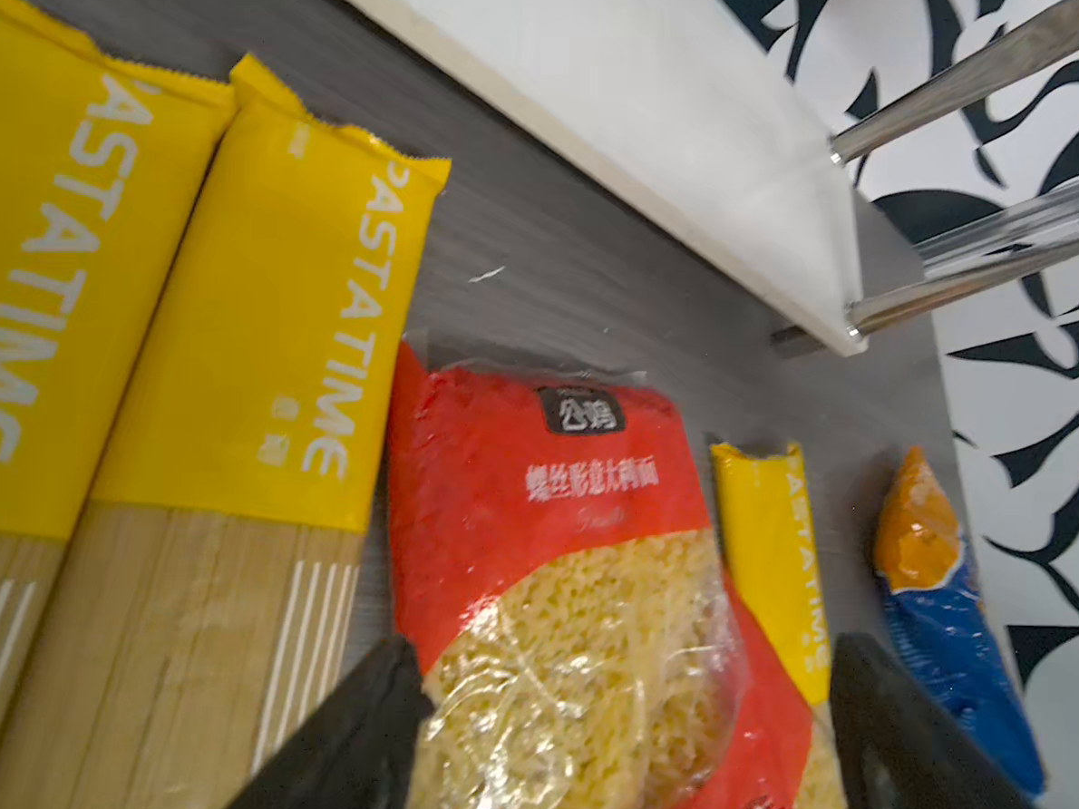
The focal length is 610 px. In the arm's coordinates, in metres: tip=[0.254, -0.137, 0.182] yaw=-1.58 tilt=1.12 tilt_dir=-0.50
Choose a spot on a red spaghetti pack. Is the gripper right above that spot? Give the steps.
Red spaghetti pack: pixel (613, 744)
Where the gripper would land: (290, 658)
Gap right in the picture ~ 0.120 m
Gap up in the picture ~ -0.029 m
Picture right, in the arm's axes = (cos(yaw), sin(yaw)) = (cos(-1.58), sin(-1.58)) = (-0.009, -1.000)
Picture up, in the arm's axes = (-sin(yaw), cos(yaw)) = (1.000, -0.009)
Move = gap right * picture right + gap up * picture up = 0.120 * (-0.009, -1.000) + (-0.029) * (1.000, -0.009) = (-0.030, -0.120) m
New position = tip + move = (0.254, -0.137) + (-0.030, -0.120) = (0.224, -0.257) m
Length of the move = sqrt((-0.030)**2 + (-0.120)**2) = 0.124 m
Lined up (within 0.02 m)? 0.124 >= 0.02, so no
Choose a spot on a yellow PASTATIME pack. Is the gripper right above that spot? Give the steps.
Yellow PASTATIME pack: pixel (250, 426)
Where the gripper would land: (290, 658)
Gap right in the picture ~ -0.028 m
Gap up in the picture ~ 0.062 m
Picture right, in the arm's axes = (cos(yaw), sin(yaw)) = (cos(-1.58), sin(-1.58)) = (-0.009, -1.000)
Picture up, in the arm's axes = (-sin(yaw), cos(yaw)) = (1.000, -0.009)
Move = gap right * picture right + gap up * picture up = -0.028 * (-0.009, -1.000) + 0.062 * (1.000, -0.009) = (0.062, 0.027) m
New position = tip + move = (0.254, -0.137) + (0.062, 0.027) = (0.316, -0.110) m
Length of the move = sqrt(0.062**2 + 0.027**2) = 0.068 m
Lined up (within 0.02 m)? 0.068 >= 0.02, so no
